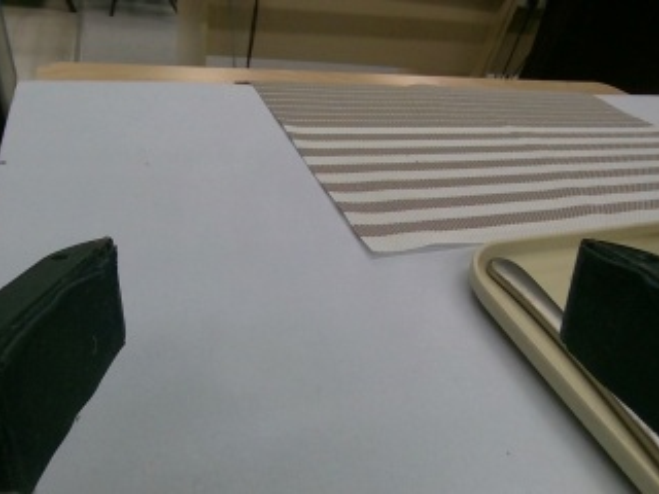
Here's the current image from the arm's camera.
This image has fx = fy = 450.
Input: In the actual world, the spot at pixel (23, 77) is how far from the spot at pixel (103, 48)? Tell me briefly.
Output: Estimated: 532 mm.
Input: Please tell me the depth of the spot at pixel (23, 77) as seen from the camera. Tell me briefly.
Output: Around 1820 mm.
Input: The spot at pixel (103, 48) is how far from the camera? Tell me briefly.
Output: 2234 mm, roughly.
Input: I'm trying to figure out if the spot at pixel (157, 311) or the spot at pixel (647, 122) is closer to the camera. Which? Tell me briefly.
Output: The spot at pixel (157, 311) is closest.
